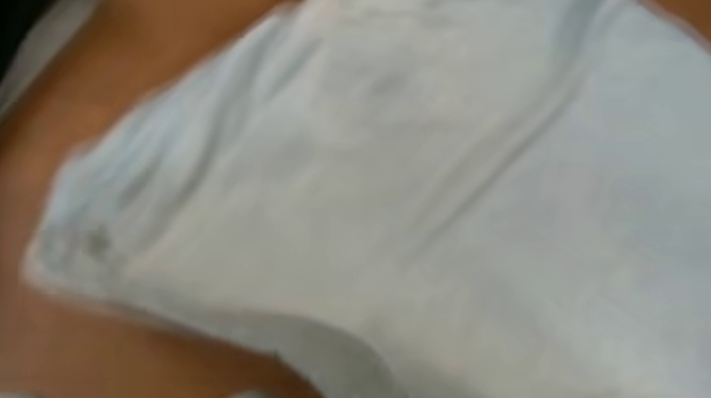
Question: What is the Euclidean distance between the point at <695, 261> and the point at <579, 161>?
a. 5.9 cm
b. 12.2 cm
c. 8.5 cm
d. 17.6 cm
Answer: b.

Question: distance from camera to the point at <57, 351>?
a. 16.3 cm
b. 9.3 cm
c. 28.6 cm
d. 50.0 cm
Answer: c.

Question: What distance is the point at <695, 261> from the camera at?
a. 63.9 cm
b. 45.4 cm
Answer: b.

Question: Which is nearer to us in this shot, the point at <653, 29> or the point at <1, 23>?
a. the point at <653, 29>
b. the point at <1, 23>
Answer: b.

